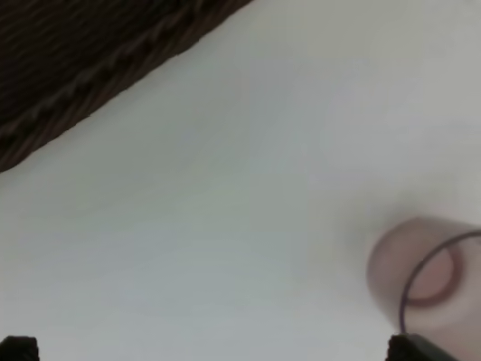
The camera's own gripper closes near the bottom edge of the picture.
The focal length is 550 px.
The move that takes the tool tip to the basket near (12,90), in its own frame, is 4.3 inches left, 0.8 inches up and 8.8 inches forward.
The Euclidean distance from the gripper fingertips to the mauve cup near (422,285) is 8.9 inches.
